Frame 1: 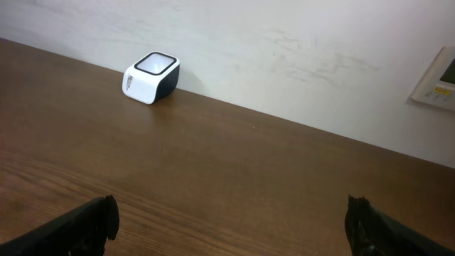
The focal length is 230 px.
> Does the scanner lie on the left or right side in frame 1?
Left.
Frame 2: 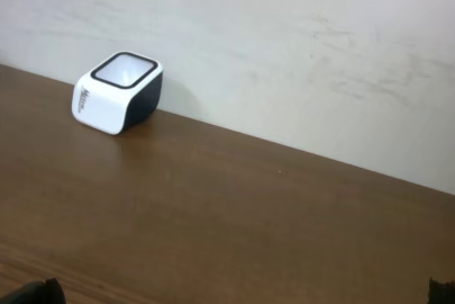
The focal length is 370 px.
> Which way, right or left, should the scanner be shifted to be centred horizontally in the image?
Right.
